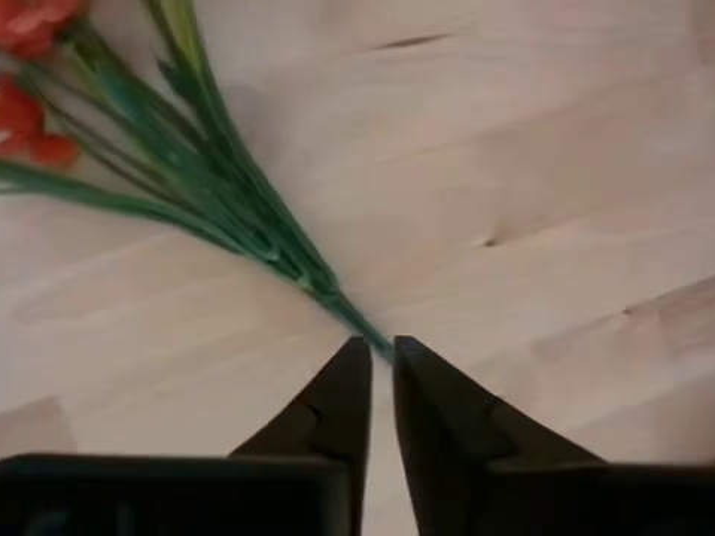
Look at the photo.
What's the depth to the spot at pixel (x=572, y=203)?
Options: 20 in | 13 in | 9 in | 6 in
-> 9 in
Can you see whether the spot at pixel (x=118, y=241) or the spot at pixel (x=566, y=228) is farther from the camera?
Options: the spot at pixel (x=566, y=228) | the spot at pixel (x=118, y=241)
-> the spot at pixel (x=566, y=228)
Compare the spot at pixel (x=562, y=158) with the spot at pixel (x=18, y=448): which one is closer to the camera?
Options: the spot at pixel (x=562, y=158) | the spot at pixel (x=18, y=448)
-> the spot at pixel (x=18, y=448)
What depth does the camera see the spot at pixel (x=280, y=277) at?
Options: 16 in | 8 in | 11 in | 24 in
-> 8 in
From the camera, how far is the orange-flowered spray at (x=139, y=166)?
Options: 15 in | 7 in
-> 7 in
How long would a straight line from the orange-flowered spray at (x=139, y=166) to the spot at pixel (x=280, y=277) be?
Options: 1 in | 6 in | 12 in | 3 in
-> 3 in
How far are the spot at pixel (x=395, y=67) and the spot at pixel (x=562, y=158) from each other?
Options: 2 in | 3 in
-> 3 in
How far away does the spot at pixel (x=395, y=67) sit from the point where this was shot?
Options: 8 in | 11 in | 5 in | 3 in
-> 8 in
